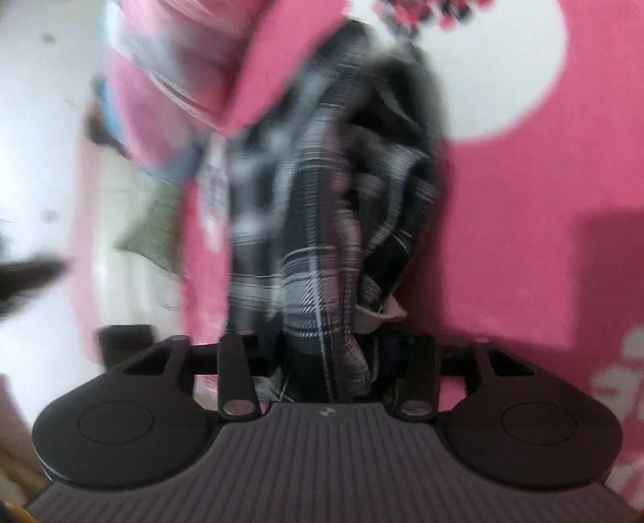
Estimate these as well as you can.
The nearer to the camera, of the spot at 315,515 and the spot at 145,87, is the spot at 315,515.
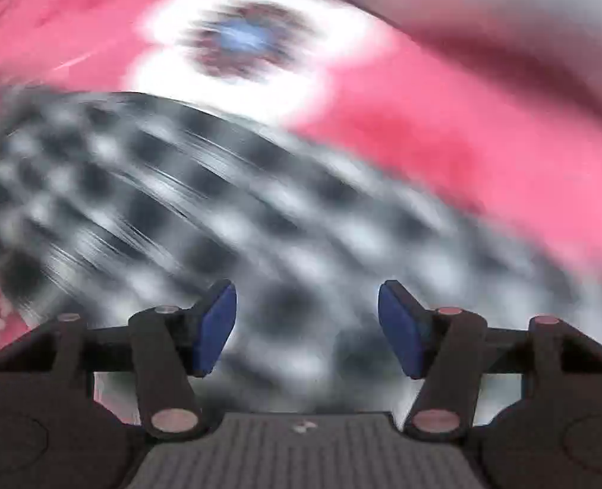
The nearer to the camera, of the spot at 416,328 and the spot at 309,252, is the spot at 416,328.
